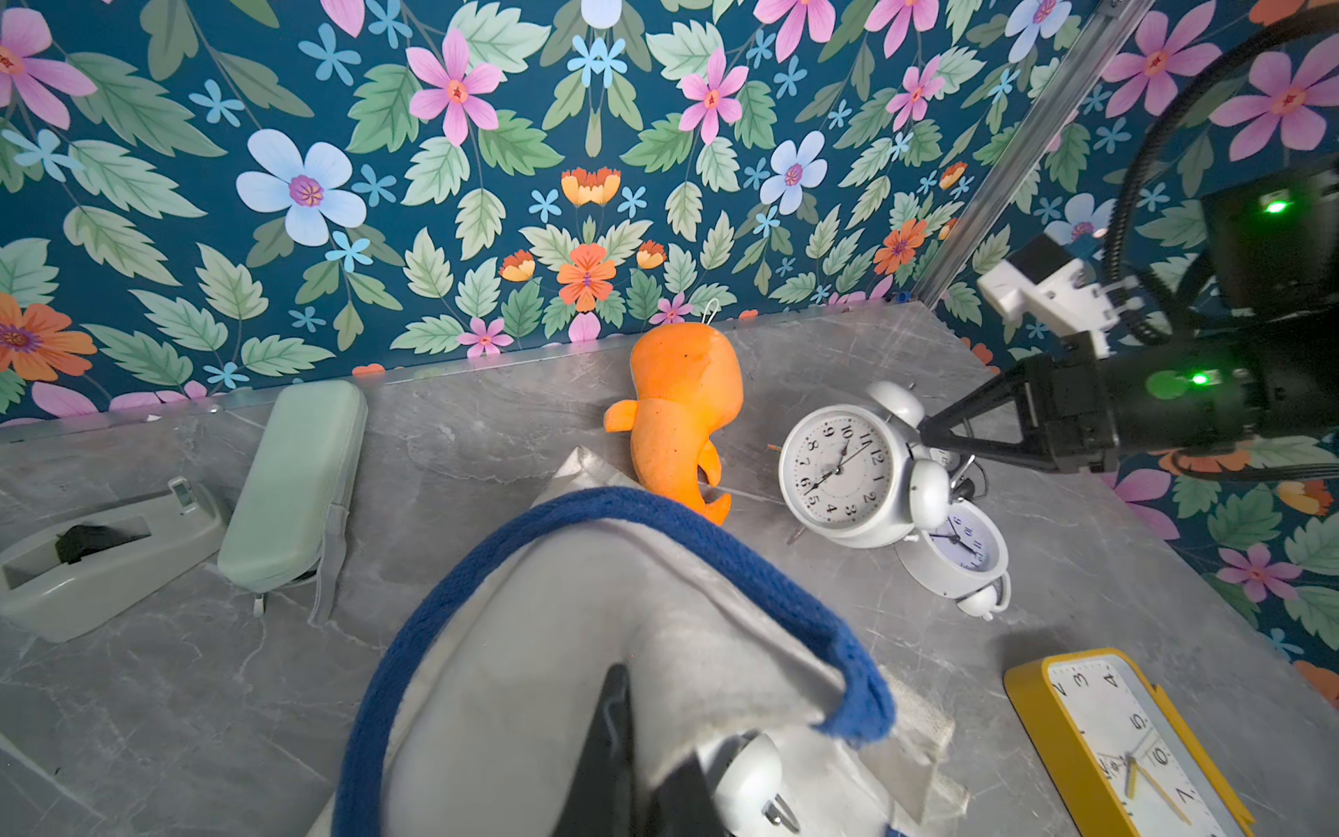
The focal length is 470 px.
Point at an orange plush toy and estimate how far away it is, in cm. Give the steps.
Pixel: (685, 364)
Edges: (606, 412), (724, 425)
Size in pixels = √((724 − 606)² + (425 − 412)²) = 119 px
Real size ≈ 11.8 cm
Depth = focal length × real size / size in pixels = 470 × 11.8 / 119 = 46.6 cm
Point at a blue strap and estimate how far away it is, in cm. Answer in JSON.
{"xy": [644, 510], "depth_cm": 15.4}
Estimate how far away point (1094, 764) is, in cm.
34.0
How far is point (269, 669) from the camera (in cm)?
33.5
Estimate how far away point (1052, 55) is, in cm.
54.2
